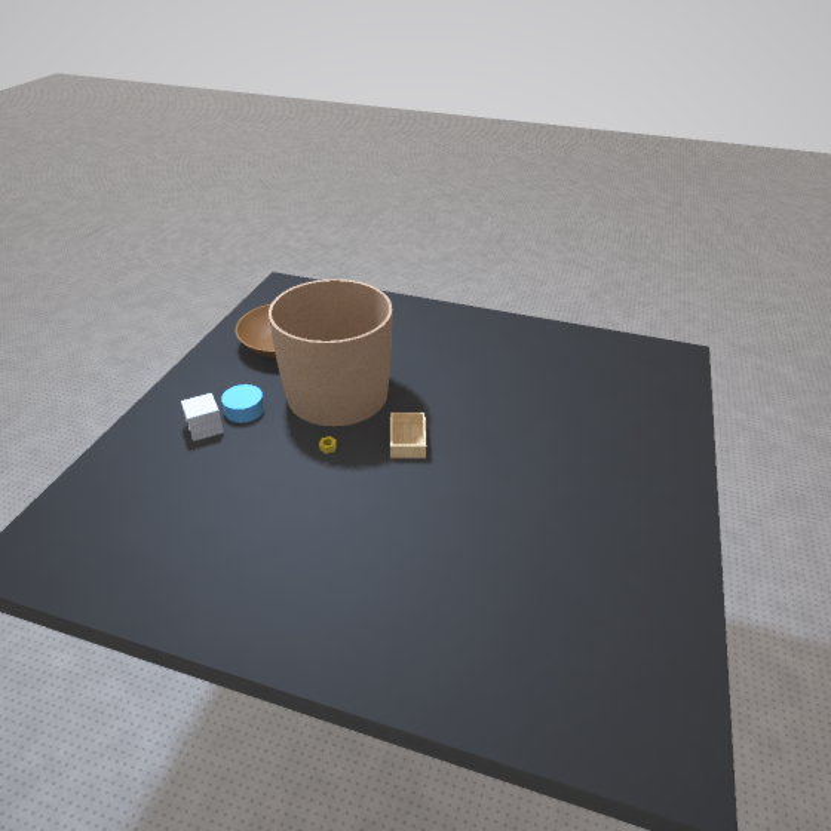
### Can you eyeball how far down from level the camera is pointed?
around 40 degrees

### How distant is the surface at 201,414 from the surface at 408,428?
around 267 mm

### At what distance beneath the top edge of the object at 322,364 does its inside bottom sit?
around 132 mm

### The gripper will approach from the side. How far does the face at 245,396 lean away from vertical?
around 90 degrees

